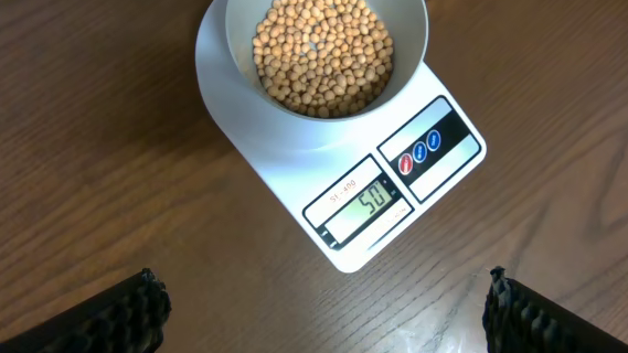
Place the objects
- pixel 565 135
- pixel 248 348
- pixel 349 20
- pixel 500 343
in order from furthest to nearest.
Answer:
pixel 565 135 > pixel 248 348 > pixel 349 20 > pixel 500 343

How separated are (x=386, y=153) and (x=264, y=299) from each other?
0.472 ft

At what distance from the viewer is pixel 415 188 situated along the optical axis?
26.9 cm

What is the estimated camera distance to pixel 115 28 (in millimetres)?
290

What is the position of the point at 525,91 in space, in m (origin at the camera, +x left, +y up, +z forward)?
(-0.181, 0.073, 0.295)

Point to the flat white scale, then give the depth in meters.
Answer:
[384, 198], 0.266 meters

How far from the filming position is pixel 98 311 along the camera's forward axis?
7.6cm

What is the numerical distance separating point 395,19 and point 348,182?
4.58 inches

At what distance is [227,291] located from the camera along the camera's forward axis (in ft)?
0.90

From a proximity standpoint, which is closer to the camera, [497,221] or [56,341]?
[56,341]

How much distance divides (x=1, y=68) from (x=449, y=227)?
37.1cm

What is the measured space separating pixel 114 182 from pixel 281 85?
0.501 ft

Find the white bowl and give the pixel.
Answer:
(325, 50)

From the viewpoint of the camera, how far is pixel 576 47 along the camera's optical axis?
0.30 meters

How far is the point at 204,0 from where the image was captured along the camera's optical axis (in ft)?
0.96

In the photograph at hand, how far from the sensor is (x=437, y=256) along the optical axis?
281 millimetres

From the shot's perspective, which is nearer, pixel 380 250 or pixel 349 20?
pixel 349 20

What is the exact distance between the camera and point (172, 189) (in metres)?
0.28

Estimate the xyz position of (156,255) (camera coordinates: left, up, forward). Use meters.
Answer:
(0.119, -0.059, 0.275)
